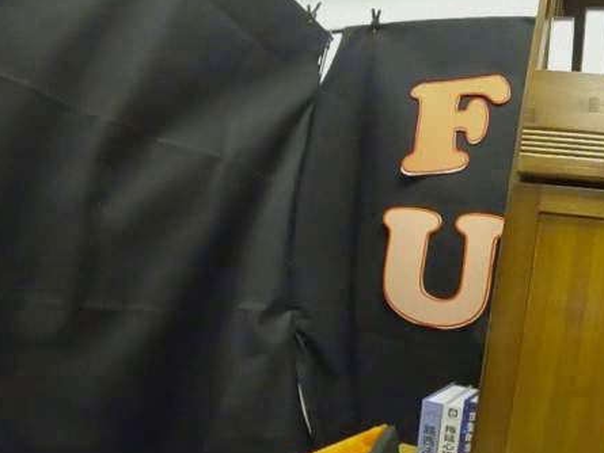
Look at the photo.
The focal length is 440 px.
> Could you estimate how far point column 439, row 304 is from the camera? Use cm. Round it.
99 cm
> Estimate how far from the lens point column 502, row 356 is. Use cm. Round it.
40 cm
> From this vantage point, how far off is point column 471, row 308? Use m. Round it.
0.93 m
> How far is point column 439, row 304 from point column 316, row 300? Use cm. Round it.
37 cm
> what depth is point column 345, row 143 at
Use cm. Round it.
126 cm
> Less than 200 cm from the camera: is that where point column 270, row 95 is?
Yes
